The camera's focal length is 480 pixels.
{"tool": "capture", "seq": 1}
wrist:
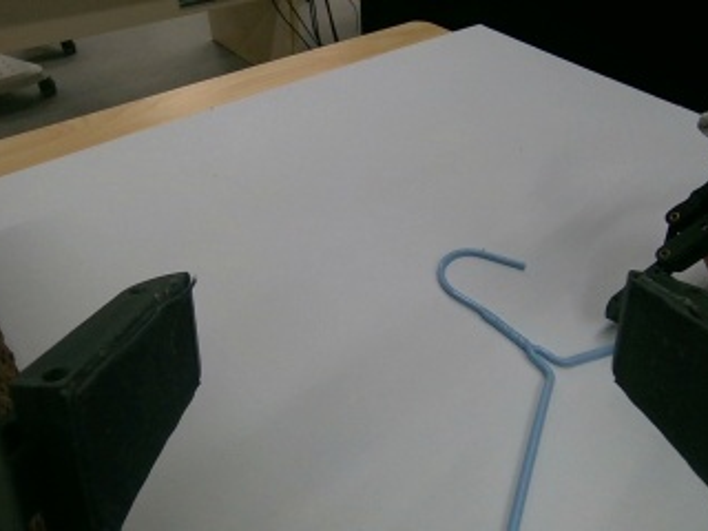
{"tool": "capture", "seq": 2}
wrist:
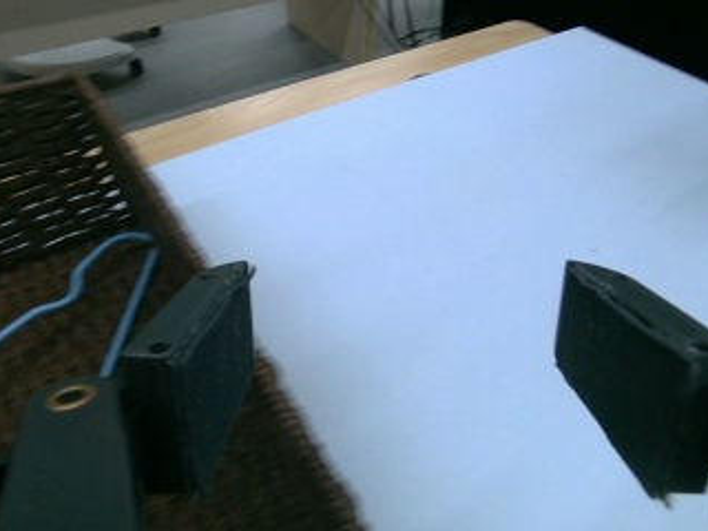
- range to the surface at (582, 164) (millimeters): 434
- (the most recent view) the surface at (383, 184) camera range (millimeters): 407
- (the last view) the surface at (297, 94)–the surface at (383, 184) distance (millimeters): 197
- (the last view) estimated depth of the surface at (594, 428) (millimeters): 267
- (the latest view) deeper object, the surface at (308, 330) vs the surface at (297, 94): surface at (297, 94)
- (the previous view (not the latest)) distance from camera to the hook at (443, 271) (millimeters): 313
